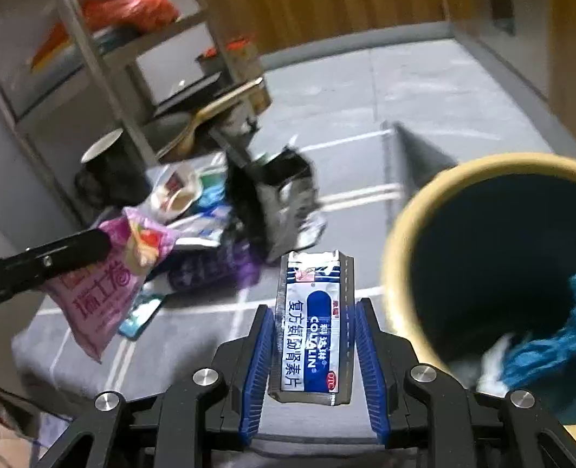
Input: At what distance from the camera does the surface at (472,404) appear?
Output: roughly 6.6 centimetres
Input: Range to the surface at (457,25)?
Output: roughly 115.4 centimetres
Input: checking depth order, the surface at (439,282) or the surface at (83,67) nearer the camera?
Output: the surface at (439,282)
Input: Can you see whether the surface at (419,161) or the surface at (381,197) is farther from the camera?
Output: the surface at (419,161)
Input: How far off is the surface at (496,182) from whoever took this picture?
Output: roughly 26.2 centimetres
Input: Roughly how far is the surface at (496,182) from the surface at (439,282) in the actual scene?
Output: roughly 11.0 centimetres
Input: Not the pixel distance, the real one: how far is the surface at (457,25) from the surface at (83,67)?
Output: roughly 147.6 centimetres
